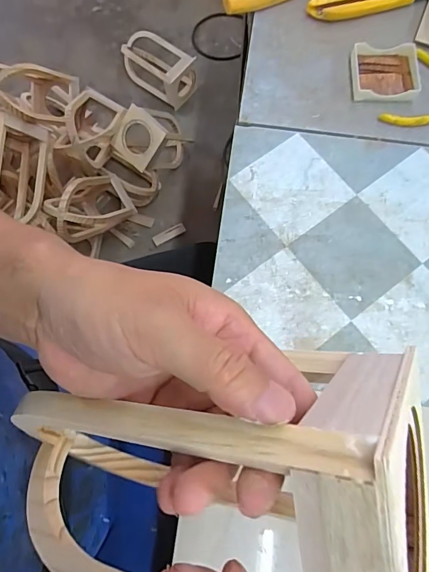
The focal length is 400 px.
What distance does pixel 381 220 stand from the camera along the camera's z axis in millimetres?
460

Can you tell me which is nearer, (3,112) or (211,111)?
(3,112)

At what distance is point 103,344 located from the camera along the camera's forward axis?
0.533ft

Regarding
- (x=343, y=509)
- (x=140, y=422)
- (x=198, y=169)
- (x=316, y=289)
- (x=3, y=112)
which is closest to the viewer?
(x=343, y=509)

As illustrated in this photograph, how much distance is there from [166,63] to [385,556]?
1.46 meters

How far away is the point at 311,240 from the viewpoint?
45.0 centimetres

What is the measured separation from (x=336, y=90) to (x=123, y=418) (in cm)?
46.9

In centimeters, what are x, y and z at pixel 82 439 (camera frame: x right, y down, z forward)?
(-10.6, 12.4, 32.2)

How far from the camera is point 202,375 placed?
15.8 cm

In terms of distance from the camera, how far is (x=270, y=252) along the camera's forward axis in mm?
446

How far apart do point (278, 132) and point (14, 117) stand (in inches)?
27.00

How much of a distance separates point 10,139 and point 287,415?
1083mm

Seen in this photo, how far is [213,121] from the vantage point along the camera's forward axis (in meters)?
1.33

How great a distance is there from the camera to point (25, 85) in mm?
1230

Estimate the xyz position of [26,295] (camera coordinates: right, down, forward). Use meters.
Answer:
(-0.094, 0.004, 0.199)

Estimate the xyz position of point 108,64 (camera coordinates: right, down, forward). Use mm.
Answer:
(-355, -747, 1347)

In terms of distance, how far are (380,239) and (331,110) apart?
0.17 metres

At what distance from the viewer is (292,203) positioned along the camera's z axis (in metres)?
0.46

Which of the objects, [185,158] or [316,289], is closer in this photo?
[316,289]

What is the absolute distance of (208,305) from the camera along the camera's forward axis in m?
0.19

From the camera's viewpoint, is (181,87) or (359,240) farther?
(181,87)

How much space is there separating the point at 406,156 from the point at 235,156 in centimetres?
20.1

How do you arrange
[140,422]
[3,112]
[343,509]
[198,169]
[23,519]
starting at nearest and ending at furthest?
[343,509]
[140,422]
[23,519]
[3,112]
[198,169]
